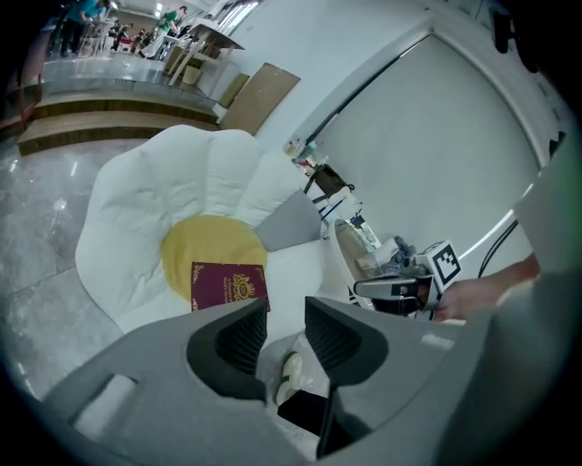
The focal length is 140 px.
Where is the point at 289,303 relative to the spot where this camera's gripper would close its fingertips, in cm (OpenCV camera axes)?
(-0.8, 21.6, 36.2)

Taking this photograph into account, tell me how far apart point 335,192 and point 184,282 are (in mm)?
1079

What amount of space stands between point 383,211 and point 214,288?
1281 mm

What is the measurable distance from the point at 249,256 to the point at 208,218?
0.724 feet

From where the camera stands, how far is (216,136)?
446mm

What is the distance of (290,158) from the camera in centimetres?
113.2

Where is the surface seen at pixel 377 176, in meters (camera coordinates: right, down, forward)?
(0.753, -0.467, 1.006)

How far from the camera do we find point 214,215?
1.720ft

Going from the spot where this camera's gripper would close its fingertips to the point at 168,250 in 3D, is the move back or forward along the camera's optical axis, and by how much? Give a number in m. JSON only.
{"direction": "forward", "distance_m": 0.212}

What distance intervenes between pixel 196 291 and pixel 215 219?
12.01 inches

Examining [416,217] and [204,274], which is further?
[416,217]

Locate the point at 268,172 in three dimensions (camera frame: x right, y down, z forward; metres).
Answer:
(-0.097, -0.270, 0.602)

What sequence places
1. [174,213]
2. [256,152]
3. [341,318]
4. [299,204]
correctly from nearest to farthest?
[341,318] < [174,213] < [256,152] < [299,204]

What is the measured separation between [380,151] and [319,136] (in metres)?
0.594

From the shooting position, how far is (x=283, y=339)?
41.7 centimetres

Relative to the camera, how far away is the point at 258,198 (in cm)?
60.6

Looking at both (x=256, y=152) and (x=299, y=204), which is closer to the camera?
(x=256, y=152)

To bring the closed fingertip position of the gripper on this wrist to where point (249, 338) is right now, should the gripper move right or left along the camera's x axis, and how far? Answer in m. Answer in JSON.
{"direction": "left", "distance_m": 0.036}

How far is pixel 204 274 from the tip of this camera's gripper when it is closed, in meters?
0.323

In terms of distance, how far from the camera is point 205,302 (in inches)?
11.39

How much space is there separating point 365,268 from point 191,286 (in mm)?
1103

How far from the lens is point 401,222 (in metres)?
0.975

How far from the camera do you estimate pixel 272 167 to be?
60.8 cm

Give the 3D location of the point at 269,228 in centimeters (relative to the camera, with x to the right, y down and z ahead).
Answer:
(-9.2, -0.9, 62.7)

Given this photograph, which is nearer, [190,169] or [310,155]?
[190,169]

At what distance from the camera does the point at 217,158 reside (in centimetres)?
46.8

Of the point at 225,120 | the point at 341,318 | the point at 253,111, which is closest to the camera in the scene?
the point at 341,318
